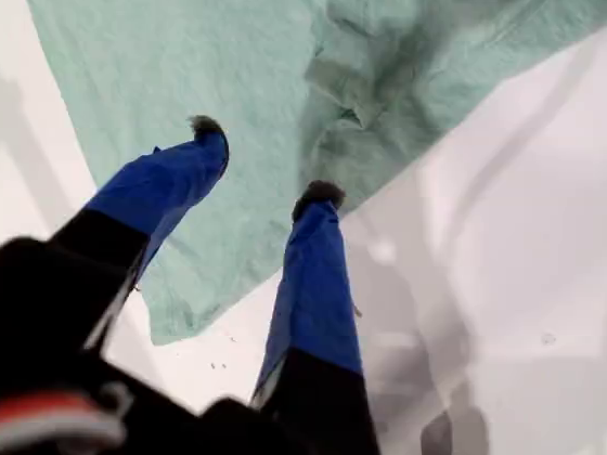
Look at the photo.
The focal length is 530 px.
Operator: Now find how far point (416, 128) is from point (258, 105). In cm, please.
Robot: approx 8.9 centimetres
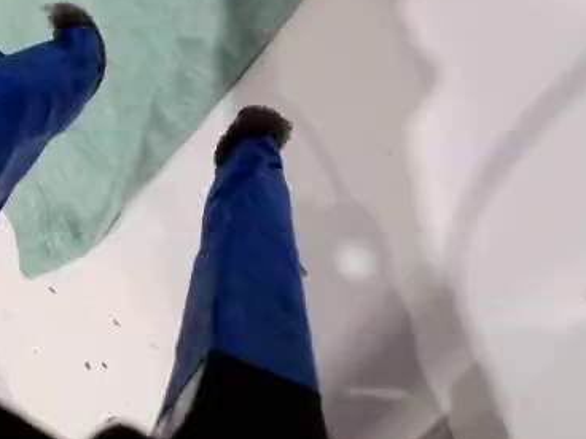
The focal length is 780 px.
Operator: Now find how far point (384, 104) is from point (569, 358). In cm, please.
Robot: approx 11.0 centimetres
